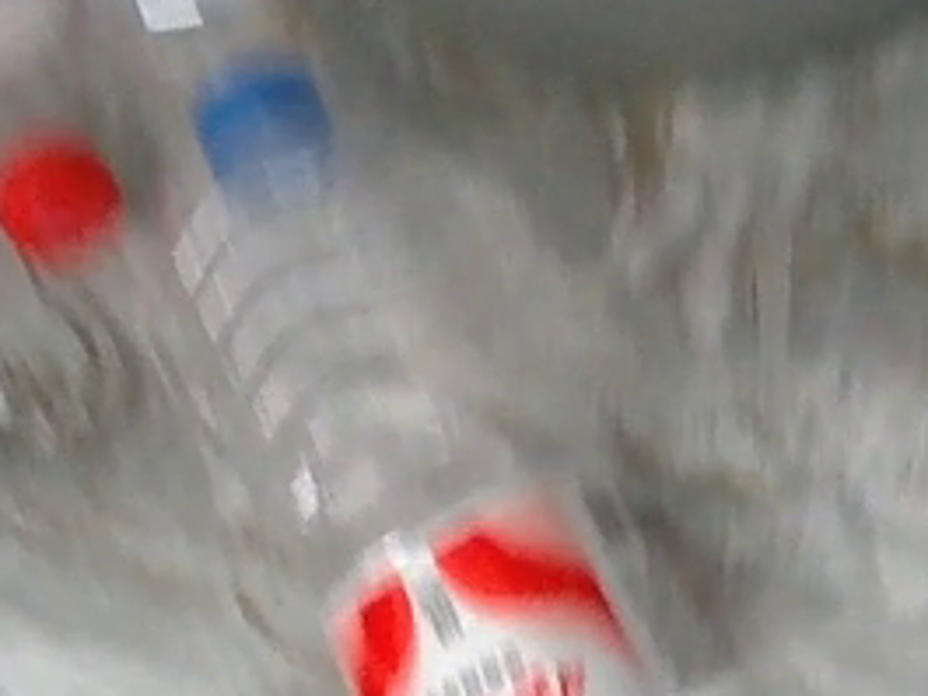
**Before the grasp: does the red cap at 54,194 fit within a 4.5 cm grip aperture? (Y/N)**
Y

